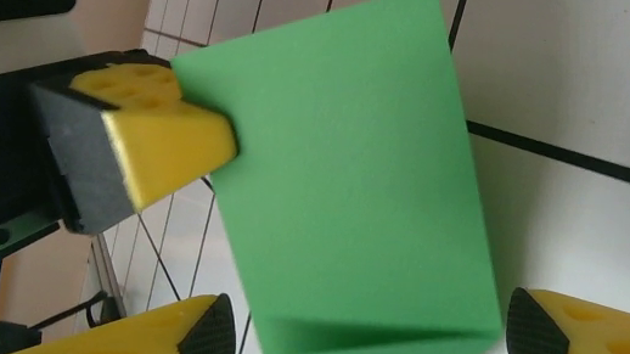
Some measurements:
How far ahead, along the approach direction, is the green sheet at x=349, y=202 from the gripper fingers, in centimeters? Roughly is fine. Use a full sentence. Looking down the gripper's axis, the fingertips are behind the green sheet by 6 centimetres.
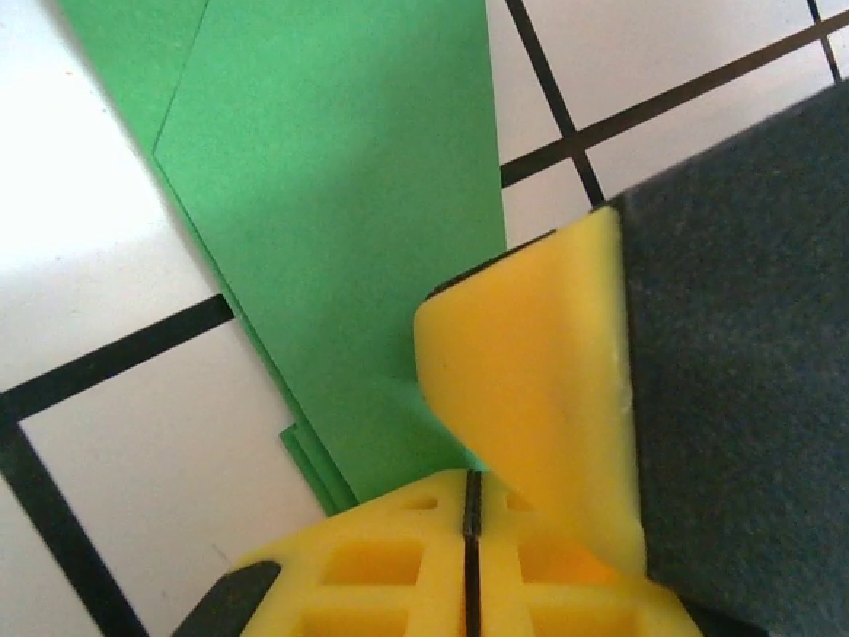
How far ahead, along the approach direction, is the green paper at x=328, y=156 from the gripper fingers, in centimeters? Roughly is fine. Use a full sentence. Looking down the gripper's axis, the fingertips are behind the green paper at x=328, y=156 by 2 centimetres.
